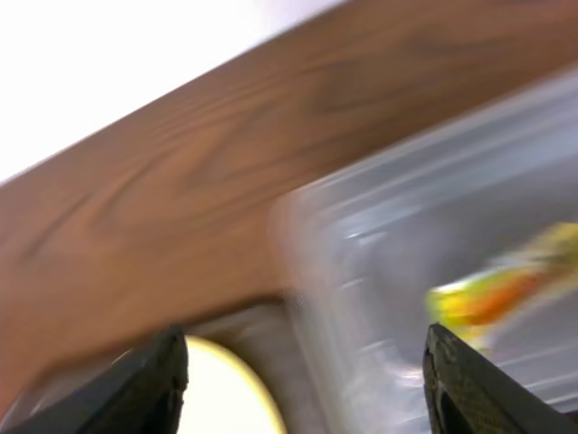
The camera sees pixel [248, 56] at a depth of 0.37 meters.
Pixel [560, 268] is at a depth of 0.23 meters.
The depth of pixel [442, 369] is 0.07 meters.
